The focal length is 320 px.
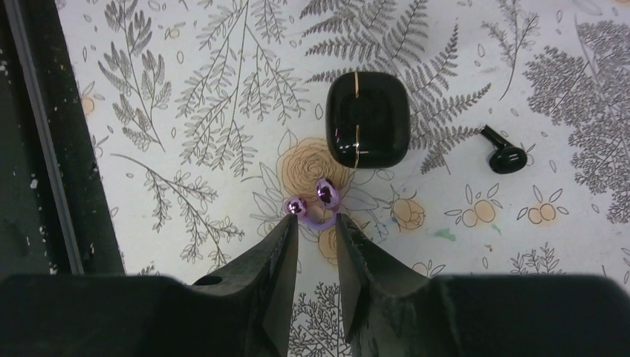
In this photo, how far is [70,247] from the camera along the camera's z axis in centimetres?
17.4

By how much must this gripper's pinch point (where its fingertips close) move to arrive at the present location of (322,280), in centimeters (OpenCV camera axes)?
(0.3, 3.4, 2.3)

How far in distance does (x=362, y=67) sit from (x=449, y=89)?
0.054 meters

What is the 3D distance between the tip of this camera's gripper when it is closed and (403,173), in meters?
0.065

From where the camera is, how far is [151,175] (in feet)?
0.588

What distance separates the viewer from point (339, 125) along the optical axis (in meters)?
0.164

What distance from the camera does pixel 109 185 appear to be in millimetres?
177

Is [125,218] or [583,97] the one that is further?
[583,97]

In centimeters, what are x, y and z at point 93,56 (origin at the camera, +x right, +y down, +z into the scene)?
(-13.5, -7.6, 19.1)

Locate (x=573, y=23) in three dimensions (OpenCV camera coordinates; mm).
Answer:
(164, -102, 204)

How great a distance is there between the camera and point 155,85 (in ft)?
0.619

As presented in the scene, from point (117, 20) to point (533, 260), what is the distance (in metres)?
0.282

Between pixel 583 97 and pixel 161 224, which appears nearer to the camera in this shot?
pixel 161 224

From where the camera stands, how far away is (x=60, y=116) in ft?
0.613

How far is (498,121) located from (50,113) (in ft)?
0.872

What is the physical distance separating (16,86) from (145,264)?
13.2cm

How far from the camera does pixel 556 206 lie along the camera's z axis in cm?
18.2

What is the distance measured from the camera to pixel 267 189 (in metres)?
0.180

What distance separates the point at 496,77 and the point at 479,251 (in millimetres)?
106

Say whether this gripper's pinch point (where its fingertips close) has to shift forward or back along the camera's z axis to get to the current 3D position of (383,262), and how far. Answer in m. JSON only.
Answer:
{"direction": "back", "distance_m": 0.061}

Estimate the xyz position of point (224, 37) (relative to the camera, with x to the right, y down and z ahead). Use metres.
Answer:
(-0.057, -0.088, 0.195)

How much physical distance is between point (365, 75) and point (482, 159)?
0.084 meters

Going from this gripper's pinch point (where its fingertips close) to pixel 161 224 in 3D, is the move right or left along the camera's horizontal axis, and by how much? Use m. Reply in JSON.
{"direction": "left", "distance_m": 0.085}

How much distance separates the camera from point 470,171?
0.185 meters
